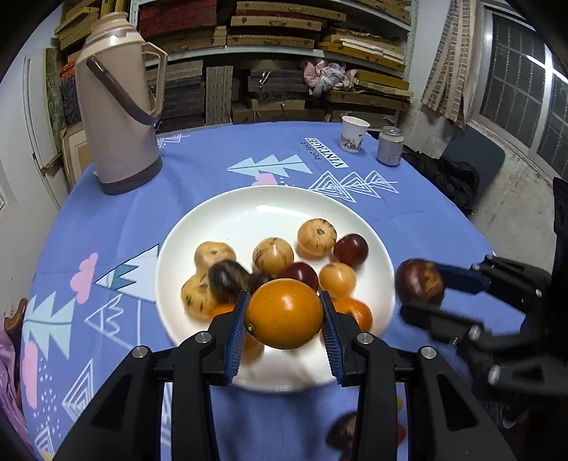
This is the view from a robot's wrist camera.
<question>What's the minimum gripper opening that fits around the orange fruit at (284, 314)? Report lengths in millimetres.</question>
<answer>Maybe 36 mm.</answer>
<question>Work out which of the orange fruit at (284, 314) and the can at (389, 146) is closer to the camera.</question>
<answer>Should be the orange fruit.</answer>
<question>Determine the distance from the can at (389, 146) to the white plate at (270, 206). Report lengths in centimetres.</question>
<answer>Around 35.5 cm.</answer>
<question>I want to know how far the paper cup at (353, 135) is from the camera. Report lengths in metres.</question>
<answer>Depth: 0.476 m.</answer>
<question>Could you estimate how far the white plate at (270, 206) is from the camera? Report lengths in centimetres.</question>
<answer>30.4 cm or so.</answer>
